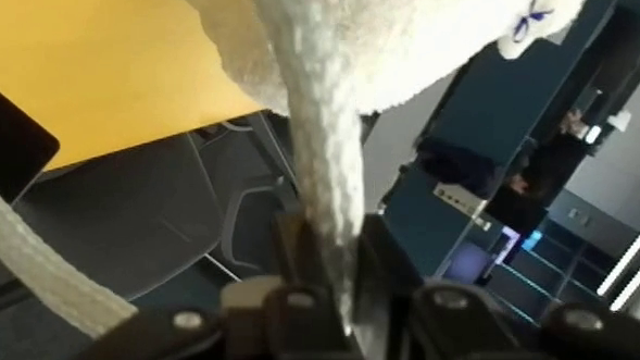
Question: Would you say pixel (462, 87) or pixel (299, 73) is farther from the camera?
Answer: pixel (462, 87)

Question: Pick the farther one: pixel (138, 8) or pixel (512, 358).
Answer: pixel (138, 8)

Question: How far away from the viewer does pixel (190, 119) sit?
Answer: 140 cm

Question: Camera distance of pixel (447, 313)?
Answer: 13 cm

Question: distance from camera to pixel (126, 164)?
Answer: 132 cm

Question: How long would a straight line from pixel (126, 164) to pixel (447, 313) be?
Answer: 124 cm

